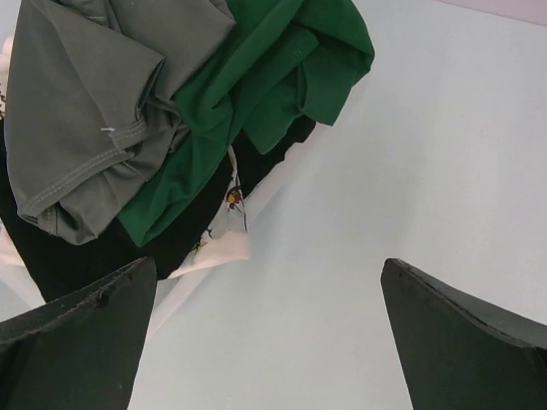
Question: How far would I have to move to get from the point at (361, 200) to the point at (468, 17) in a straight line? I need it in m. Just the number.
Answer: 0.242

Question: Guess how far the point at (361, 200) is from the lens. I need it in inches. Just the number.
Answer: 16.3

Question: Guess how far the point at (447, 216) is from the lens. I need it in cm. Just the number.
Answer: 41.0

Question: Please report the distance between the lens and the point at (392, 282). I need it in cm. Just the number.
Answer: 13.9

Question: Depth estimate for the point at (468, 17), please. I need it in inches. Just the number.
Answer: 17.5

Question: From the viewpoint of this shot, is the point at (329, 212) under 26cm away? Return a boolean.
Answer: false

